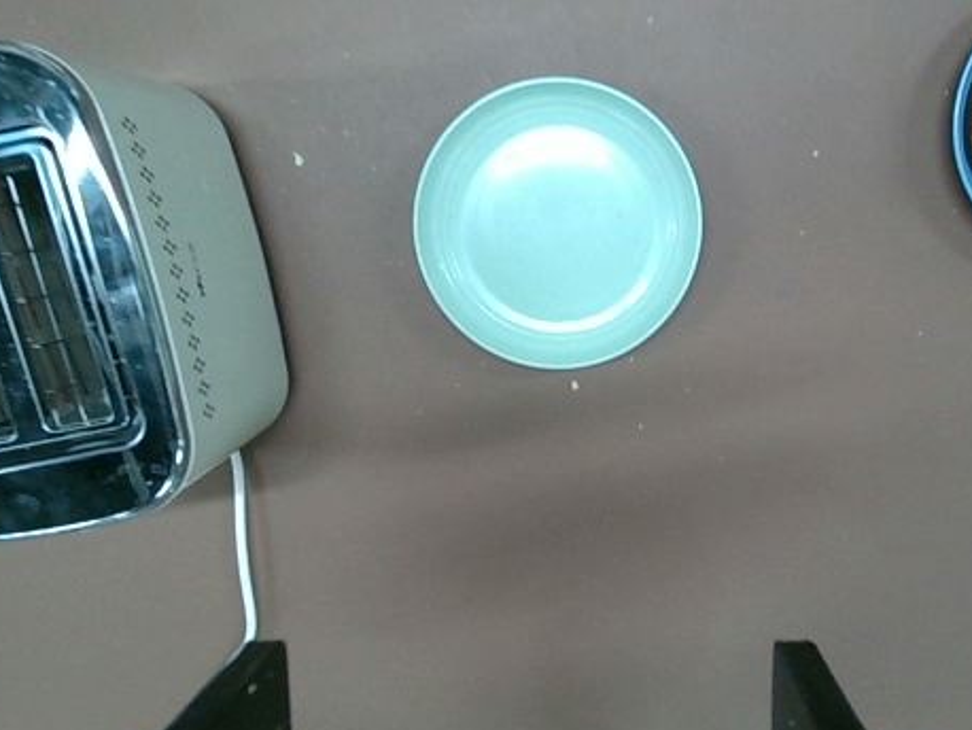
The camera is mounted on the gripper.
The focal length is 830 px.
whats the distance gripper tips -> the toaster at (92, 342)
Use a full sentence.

Measured from the fingertips, the toaster at (92, 342) is 356 millimetres away.

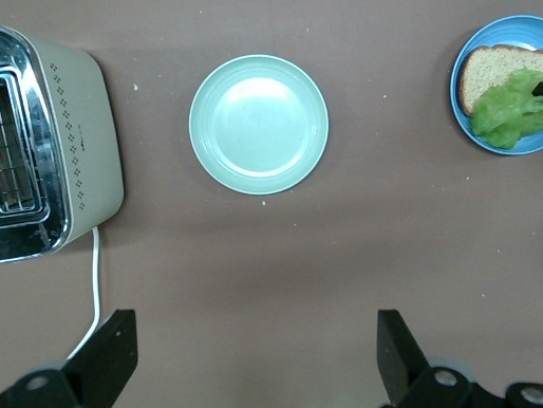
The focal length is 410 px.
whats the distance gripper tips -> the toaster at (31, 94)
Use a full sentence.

Measured from the fingertips, the toaster at (31, 94) is 384 millimetres away.

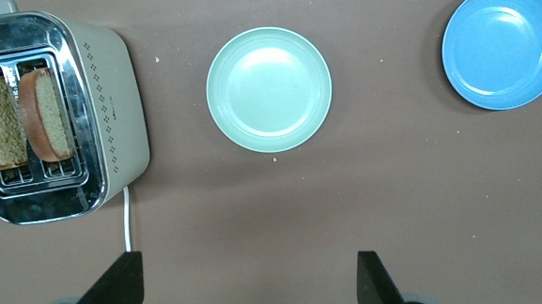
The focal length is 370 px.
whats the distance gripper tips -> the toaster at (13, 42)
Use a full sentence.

Measured from the fingertips, the toaster at (13, 42) is 406 millimetres away.

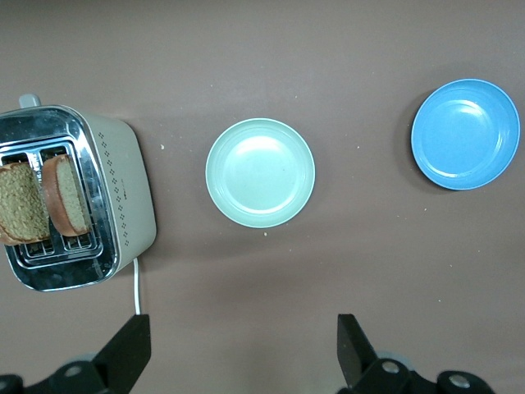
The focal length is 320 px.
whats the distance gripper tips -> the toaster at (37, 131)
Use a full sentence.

Measured from the fingertips, the toaster at (37, 131) is 406 millimetres away.

